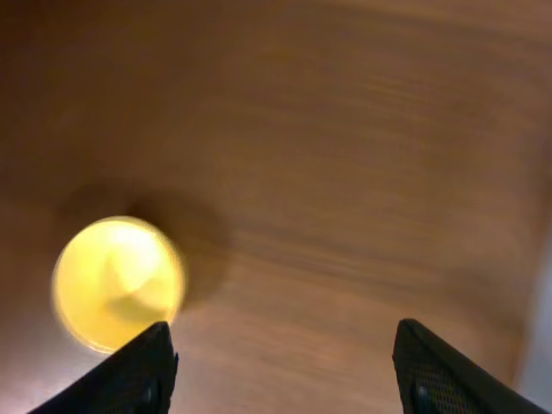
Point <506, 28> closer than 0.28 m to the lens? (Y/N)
N.
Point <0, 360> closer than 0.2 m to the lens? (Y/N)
N.
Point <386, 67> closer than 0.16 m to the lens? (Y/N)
N.
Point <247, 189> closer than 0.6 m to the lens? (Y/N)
Y.
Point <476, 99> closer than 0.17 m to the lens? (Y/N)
N.
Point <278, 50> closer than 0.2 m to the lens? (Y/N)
N.
